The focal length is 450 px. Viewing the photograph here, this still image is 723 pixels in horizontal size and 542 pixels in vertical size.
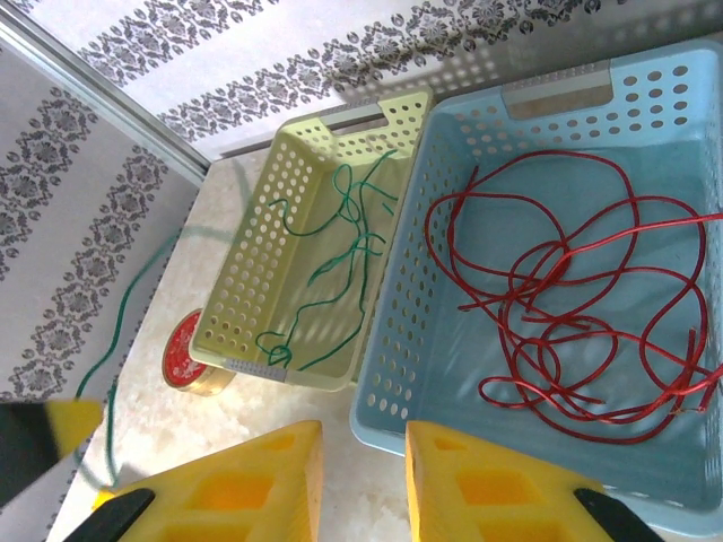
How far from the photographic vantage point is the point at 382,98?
0.448 metres

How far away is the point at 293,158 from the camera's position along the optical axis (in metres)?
0.544

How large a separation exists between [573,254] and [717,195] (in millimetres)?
90

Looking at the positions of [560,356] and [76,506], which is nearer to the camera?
[560,356]

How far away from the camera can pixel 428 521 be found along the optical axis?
0.069 meters

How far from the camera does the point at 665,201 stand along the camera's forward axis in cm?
33.0

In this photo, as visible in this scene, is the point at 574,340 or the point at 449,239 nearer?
the point at 574,340

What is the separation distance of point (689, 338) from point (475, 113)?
23.9cm

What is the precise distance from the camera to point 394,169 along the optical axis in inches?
20.15

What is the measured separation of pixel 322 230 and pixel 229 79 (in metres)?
0.270

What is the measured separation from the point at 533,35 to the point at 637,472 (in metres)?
0.406

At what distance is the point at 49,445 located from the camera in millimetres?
243

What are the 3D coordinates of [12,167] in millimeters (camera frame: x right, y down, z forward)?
(-480, -149, 604)

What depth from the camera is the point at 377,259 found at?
18.33 inches

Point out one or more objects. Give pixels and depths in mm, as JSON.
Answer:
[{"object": "blue basket", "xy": [395, 373], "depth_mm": 346}]

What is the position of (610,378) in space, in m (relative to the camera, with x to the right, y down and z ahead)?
(0.171, 0.071, 0.303)

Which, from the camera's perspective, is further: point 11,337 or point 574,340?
point 11,337

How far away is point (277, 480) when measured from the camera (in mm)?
68
